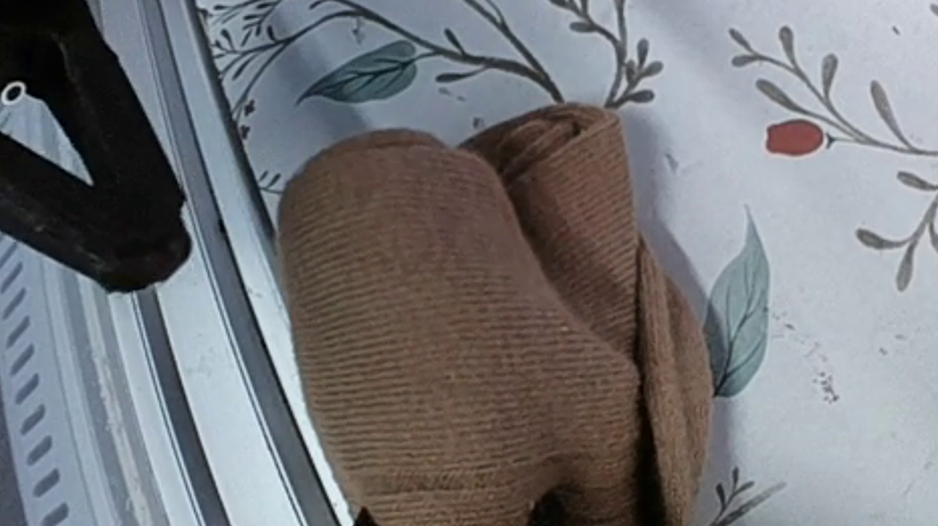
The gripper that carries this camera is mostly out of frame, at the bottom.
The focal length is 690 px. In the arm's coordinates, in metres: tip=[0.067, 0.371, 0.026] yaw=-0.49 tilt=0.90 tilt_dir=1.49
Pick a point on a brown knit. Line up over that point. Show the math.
Brown knit: at (499, 347)
Where the gripper would land: (464, 524)
Offset right in the picture: about 0.015 m
Offset up in the picture: about 0.025 m
Picture right, in the arm's axes = (cos(yaw), sin(yaw)) = (cos(-0.49), sin(-0.49)) = (0.882, -0.471)
Picture up, in the arm's axes = (-sin(yaw), cos(yaw)) = (0.471, 0.882)
Move = offset right * picture right + offset up * picture up = 0.015 * (0.882, -0.471) + 0.025 * (0.471, 0.882) = (0.025, 0.015) m
Goal = tip + move = (0.067, 0.371) + (0.025, 0.015) = (0.092, 0.386) m
Distance to move = sqrt(0.025^2 + 0.015^2) = 0.029 m
Lined up already (within 0.02 m)? 0.029 >= 0.02, so no
